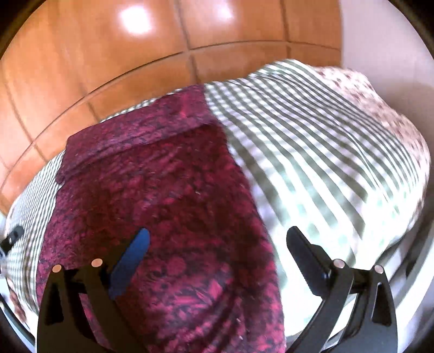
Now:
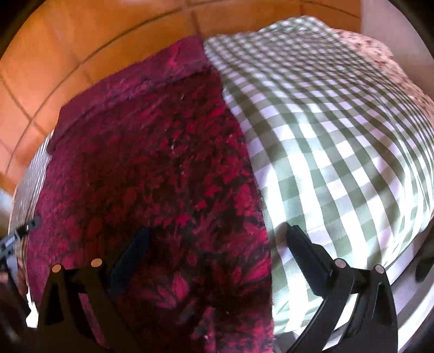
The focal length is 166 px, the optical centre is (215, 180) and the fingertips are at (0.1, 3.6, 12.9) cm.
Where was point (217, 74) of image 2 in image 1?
[221, 129]
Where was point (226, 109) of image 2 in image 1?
[233, 162]
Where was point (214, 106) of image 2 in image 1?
[225, 161]
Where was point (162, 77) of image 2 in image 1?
[176, 126]
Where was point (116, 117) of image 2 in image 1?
[135, 160]
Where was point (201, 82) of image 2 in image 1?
[211, 136]
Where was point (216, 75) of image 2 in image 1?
[222, 129]
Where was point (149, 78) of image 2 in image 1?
[164, 127]
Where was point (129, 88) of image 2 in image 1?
[145, 133]
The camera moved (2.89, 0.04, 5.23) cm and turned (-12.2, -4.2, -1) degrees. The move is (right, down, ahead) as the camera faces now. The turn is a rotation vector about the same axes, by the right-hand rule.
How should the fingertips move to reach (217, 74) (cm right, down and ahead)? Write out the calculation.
Match in image 1: (221, 129)
Lens distortion: large, but it mostly cancels out here
Corrected for the turn = (221, 129) rotated by (12.2, 4.2, 1) degrees = (236, 87)
Parallax in x = 236 - 217 = 19 px
Pixels from centre = 236 - 215 = 21 px
Depth = (focal length * move right - pixels from centre * move ahead) / parallax = (166 * 2.89 - 21 * 5.23) / 19 = (479.74 - 109.83) / 19 = 369.91 / 19 = 19.5 cm
Right of the camera ≈ 0.2 cm
Down from the camera ≈ -14.6 cm
Offset = (right, down, depth) - fingertips = (0.2, -14.6, 19.5) - (0.1, 3.6, 12.9) = (0.1, -18.2, 6.6) cm
Between the fingers? no
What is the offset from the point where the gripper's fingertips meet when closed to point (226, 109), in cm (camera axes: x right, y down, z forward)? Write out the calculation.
Match in image 1: (233, 162)
Lens distortion: small
Corrected for the turn = (233, 162) rotated by (12.2, 4.2, 1) degrees = (247, 125)
Parallax in x = 247 - 226 = 21 px
Pixels from centre = 247 - 215 = 32 px
Depth = (focal length * move right - pixels from centre * move ahead) / parallax = (166 * 2.89 - 32 * 5.23) / 21 = (479.74 - 167.36) / 21 = 312.38 / 21 = 14.9 cm
Right of the camera ≈ 1.0 cm
Down from the camera ≈ -6.9 cm
Offset = (right, down, depth) - fingertips = (1.0, -6.9, 14.9) - (0.1, 3.6, 12.9) = (0.9, -10.5, 2.0) cm
Between the fingers? no
